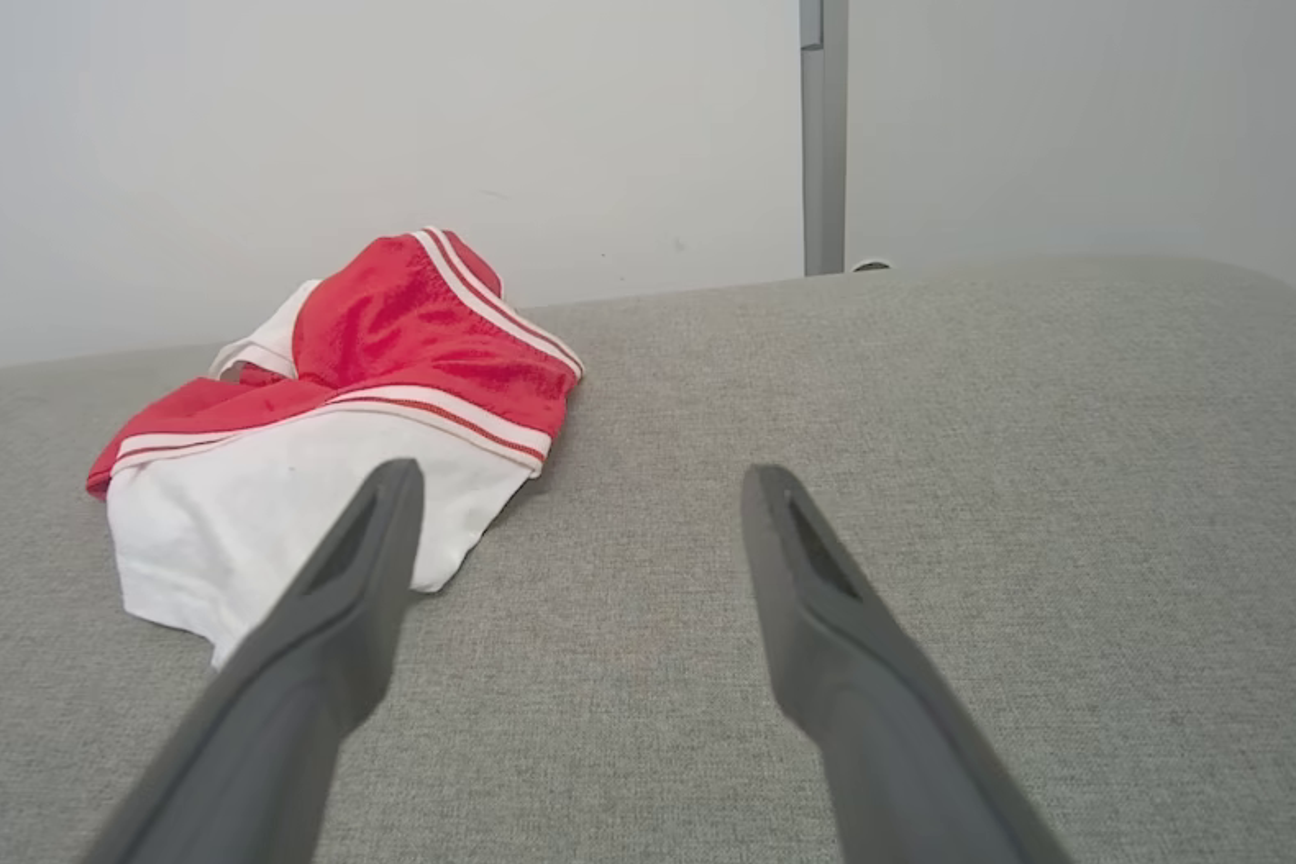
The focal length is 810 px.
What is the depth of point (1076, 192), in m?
0.629
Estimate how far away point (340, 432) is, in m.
0.284
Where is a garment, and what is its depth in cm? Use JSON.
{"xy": [345, 428], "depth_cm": 28.5}
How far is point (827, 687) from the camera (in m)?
0.079
